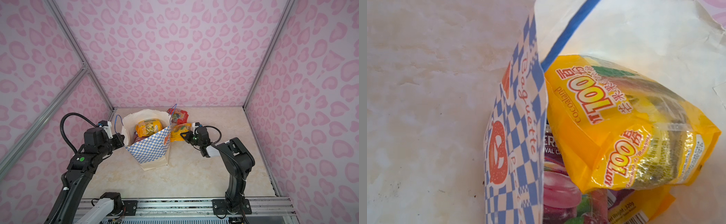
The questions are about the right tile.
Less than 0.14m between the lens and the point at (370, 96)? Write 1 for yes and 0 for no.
0
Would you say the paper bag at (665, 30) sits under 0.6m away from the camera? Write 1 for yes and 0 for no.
1
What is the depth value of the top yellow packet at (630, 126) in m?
Maybe 0.181m.
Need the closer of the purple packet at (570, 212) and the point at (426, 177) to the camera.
Going with the purple packet at (570, 212).
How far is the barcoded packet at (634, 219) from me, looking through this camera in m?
The barcoded packet at (634, 219) sits about 0.281m away.
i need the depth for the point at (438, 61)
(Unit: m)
0.373m from the camera.
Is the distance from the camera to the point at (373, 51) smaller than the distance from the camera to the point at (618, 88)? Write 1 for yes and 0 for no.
0
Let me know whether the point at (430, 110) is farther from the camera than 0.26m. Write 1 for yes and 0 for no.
1
